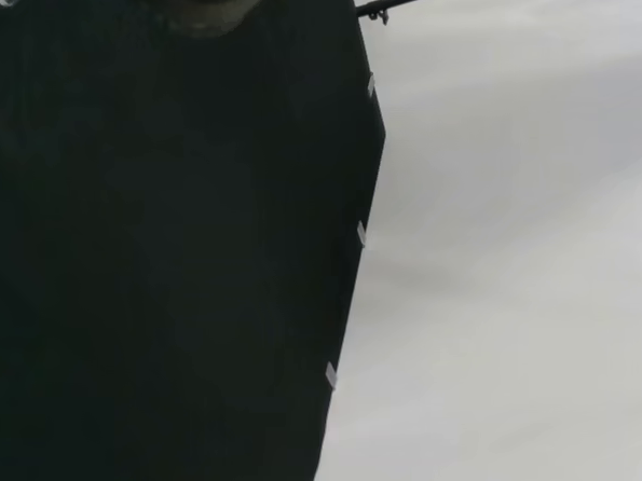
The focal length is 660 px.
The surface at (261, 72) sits 697 mm from the camera.
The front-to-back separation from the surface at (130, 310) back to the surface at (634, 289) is 372 mm.
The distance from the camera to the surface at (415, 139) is 1148 mm.
